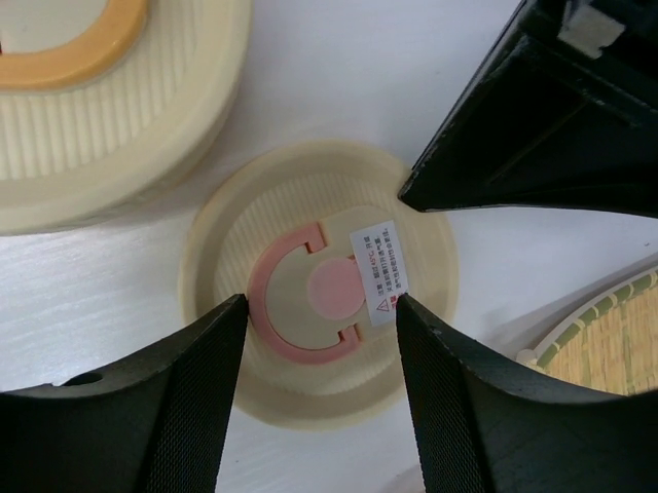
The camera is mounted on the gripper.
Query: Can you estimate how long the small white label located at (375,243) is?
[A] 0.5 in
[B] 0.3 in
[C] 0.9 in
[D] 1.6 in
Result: D
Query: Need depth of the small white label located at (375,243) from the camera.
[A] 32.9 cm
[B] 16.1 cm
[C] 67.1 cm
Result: B
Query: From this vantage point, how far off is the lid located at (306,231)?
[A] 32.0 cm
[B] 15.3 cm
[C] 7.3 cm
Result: B
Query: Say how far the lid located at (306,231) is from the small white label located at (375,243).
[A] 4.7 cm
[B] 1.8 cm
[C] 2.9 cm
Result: C
